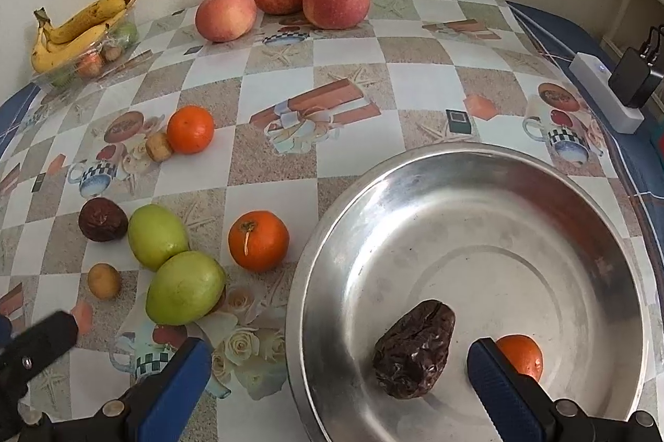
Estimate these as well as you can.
Which of the steel bowl or the small orange located at (258, 237) is the shorter distance from the camera?
Answer: the small orange
width check, the small orange located at (258, 237) vs 0.01 m: is it wider
Yes or no?
Answer: yes
